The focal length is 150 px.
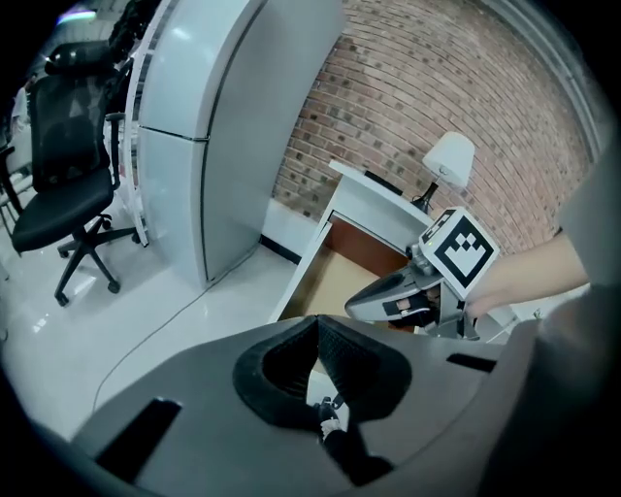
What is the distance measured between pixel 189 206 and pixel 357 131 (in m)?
0.808

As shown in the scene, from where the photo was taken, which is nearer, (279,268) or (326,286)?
(326,286)

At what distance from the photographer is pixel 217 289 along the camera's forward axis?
68.6 centimetres

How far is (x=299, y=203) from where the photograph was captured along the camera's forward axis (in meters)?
0.911

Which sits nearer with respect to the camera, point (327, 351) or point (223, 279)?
point (327, 351)

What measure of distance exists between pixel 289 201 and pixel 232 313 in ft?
2.386

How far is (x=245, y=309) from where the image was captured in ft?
2.245

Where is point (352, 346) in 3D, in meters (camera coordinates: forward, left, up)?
(0.067, -0.021, -0.053)

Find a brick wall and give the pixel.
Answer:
(438, 87)

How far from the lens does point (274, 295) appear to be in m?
0.816

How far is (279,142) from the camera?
62.1 cm

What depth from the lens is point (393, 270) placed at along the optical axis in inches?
15.16

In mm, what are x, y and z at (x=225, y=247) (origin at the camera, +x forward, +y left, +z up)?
(682, 444, -10)

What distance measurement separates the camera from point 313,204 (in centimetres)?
88.6

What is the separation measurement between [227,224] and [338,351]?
0.685 metres

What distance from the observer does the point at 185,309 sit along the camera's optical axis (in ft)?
1.746

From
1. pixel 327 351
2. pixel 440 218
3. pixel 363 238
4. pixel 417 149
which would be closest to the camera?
pixel 327 351

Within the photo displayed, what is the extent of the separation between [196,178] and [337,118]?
0.713 m
